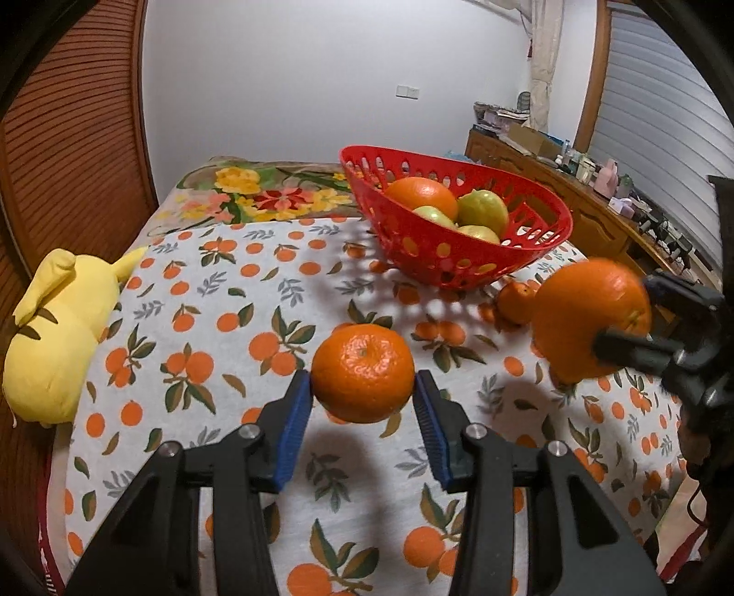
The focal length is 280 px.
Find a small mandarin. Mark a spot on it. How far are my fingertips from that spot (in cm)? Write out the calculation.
Where the fingertips would meet: at (363, 378), depth: about 13.1 cm
Small mandarin: at (362, 372), depth: about 10.5 cm
Forward = object depth - fingertip depth = 10.5 - 13.1 = -2.6 cm
Right of the fingertips: about -0.1 cm
Down from the fingertips: about -0.9 cm
Straight-line distance = sqrt(forward^2 + right^2 + down^2) = sqrt((-2.6)^2 + (-0.1)^2 + (-0.9)^2) = 2.8 cm
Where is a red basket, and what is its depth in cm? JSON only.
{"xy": [458, 261], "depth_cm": 20.7}
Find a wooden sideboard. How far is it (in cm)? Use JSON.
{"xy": [596, 220], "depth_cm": 100.1}
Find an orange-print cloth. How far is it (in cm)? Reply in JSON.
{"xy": [206, 321], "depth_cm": 21.3}
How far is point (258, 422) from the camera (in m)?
0.08
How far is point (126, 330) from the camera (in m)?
0.19
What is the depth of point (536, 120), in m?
1.46
